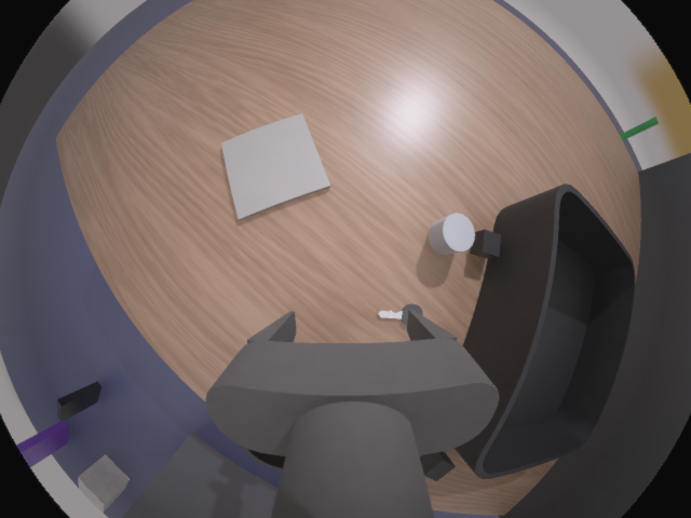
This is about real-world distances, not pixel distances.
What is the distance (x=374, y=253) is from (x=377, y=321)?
6.2cm

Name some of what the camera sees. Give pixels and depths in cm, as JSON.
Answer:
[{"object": "key", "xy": [401, 313], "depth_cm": 20.7}, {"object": "tile", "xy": [273, 166], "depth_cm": 20.3}, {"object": "cylinder", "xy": [451, 234], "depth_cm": 18.8}, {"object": "block", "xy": [486, 244], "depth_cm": 19.9}, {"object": "bin", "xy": [563, 336], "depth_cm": 22.5}]

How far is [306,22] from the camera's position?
22.8 cm

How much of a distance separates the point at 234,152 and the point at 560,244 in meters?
0.424

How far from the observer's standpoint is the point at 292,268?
8.06 inches

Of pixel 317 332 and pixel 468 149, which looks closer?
pixel 317 332

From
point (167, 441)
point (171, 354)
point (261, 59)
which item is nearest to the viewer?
point (171, 354)

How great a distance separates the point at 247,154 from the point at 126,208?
0.563 ft

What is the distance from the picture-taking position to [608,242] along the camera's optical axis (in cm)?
16.3

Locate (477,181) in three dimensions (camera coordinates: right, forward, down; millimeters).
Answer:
(150, 228, -87)

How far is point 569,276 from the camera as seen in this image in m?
0.232

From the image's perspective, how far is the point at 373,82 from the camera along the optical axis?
8.90 inches

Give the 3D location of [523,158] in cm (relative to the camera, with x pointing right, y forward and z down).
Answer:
(24.5, 23.9, -13.9)

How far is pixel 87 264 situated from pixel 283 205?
1.444 m

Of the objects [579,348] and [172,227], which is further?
[579,348]

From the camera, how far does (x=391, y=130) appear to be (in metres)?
0.222

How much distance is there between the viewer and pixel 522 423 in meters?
0.212

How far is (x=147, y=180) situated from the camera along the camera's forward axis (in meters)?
0.196
